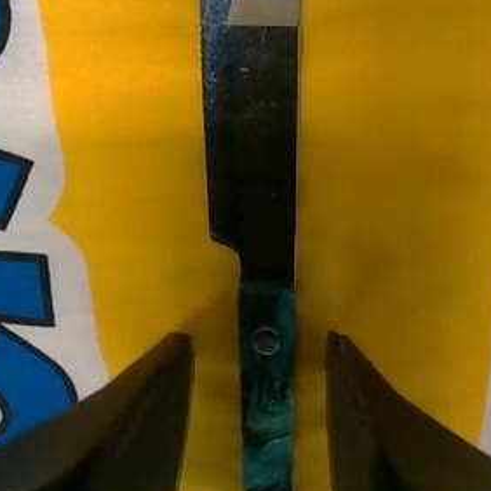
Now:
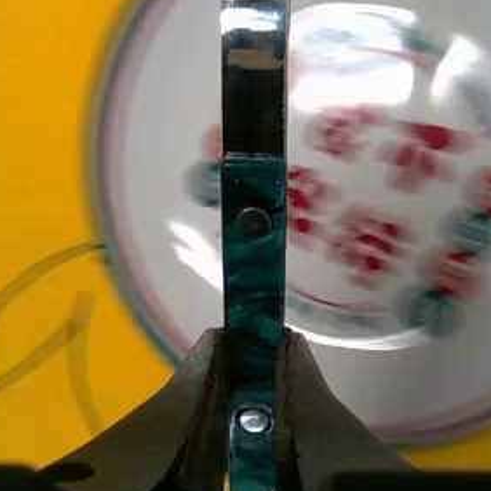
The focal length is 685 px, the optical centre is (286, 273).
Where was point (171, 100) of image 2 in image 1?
out of view
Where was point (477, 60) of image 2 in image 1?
out of view
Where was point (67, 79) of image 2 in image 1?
out of view
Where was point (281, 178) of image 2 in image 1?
moved
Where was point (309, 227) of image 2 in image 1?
out of view
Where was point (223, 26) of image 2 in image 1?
moved
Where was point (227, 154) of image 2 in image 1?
moved
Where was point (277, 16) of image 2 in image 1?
moved
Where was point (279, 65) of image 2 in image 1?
moved
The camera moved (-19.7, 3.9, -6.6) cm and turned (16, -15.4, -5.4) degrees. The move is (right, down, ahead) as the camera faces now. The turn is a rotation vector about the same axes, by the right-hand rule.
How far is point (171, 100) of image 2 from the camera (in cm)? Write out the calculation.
Match in image 1: out of view, so can't triangulate
Depth by eye: about 26.3 cm
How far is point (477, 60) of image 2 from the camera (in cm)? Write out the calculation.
Match in image 1: out of view, so can't triangulate
Depth by eye: about 23.0 cm
